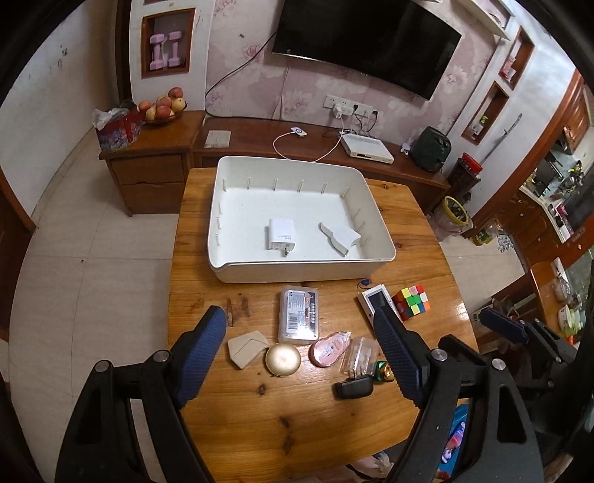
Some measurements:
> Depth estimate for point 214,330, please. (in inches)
Measured from the camera, point 214,330 is 3.8 inches away.
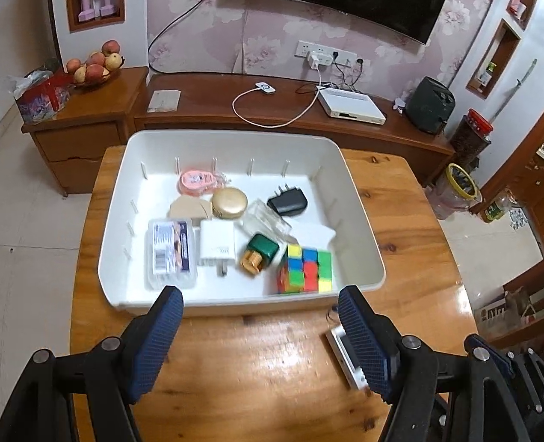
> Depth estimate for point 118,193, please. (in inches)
Measured from the camera, point 118,193 is 10.7 inches away.
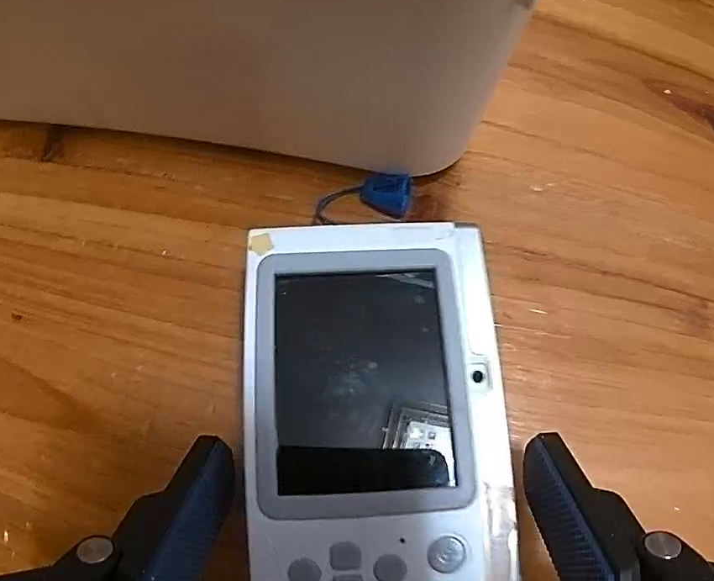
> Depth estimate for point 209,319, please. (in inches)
Measured from the camera, point 209,319 is 5.3 inches away.
